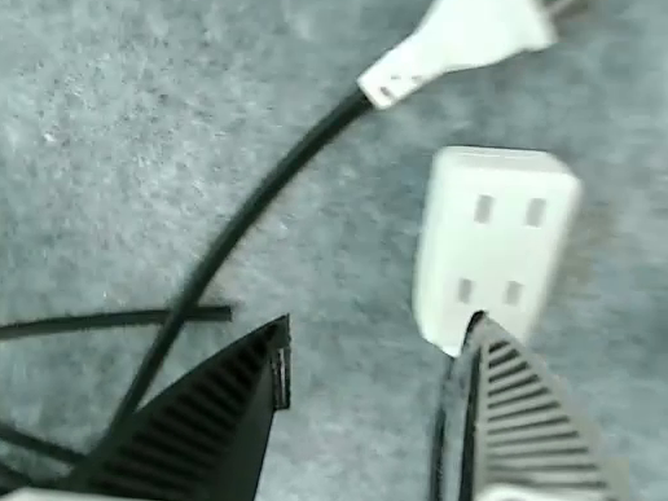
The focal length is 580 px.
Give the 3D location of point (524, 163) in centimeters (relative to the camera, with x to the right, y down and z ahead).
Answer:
(4.3, -2.0, 13.3)

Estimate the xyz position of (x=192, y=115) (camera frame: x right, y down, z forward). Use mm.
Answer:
(-34, -32, 139)

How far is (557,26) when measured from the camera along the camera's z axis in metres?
0.130

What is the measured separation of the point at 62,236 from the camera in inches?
6.07

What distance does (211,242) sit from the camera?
0.155 meters

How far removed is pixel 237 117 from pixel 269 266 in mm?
41

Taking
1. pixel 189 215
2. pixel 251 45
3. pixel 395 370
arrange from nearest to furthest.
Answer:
pixel 251 45, pixel 189 215, pixel 395 370

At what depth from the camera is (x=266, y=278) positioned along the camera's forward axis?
0.160 metres

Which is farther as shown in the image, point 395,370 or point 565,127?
point 395,370

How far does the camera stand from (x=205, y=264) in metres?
0.157

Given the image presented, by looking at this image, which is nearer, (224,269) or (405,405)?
(224,269)

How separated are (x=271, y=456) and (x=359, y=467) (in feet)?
0.096

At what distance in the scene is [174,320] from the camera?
0.535 ft

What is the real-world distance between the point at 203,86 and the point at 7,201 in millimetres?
62

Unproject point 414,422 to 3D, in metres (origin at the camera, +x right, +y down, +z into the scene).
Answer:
(0.025, 0.054, 0.185)

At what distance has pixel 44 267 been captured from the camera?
6.24 inches

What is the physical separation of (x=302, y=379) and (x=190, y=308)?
41mm

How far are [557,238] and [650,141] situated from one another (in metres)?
0.034

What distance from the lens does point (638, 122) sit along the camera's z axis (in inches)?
5.52

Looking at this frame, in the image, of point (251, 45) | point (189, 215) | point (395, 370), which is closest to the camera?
point (251, 45)

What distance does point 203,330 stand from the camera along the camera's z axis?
6.63 inches

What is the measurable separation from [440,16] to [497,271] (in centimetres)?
5.9

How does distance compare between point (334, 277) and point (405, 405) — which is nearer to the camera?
point (334, 277)
